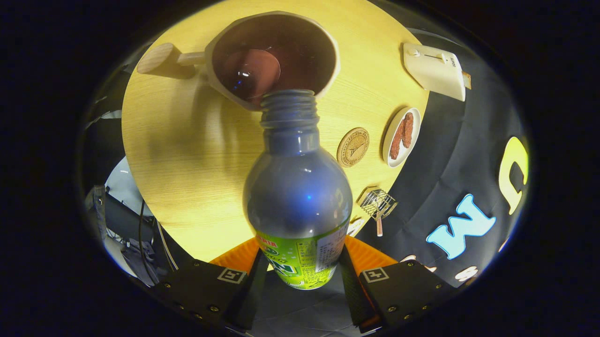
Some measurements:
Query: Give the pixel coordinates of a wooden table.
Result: <187, 154>
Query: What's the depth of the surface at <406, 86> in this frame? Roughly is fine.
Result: Around 28 cm.
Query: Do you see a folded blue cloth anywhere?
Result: Nope.
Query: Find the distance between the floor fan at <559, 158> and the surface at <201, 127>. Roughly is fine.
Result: Not in view.
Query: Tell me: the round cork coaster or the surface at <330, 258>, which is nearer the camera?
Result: The surface at <330, 258>.
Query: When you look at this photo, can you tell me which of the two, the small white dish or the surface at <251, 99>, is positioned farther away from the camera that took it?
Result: The small white dish.
